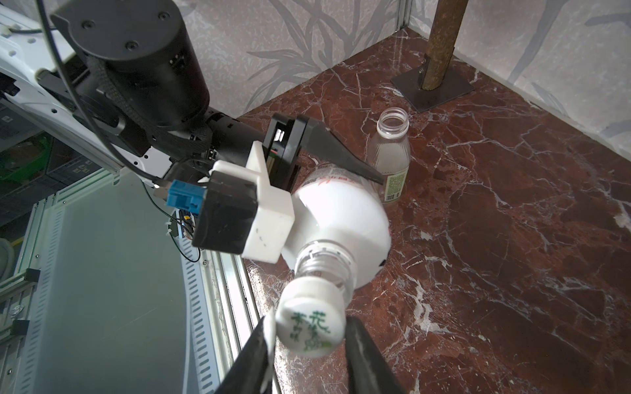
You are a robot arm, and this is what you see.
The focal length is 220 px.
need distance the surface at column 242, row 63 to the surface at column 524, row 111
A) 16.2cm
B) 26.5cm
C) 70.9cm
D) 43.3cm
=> C)
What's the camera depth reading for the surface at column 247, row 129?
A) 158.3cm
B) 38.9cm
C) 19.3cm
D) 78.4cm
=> C)
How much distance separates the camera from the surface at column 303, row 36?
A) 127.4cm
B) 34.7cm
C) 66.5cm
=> C)
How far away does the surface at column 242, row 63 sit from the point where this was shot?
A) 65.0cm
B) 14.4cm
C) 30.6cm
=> A)
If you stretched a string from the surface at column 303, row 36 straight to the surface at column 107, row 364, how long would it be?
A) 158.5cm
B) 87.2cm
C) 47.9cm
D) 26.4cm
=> B)
